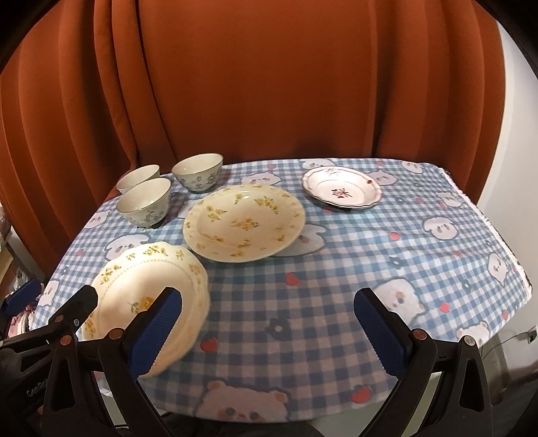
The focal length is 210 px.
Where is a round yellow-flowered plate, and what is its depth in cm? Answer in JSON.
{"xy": [243, 221], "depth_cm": 37.8}
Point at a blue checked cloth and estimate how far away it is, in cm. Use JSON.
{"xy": [336, 269], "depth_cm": 29.1}
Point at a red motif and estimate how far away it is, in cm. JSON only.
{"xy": [341, 194], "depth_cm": 43.0}
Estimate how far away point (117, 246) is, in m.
0.354
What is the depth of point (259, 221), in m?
0.374
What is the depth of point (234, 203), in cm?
40.6
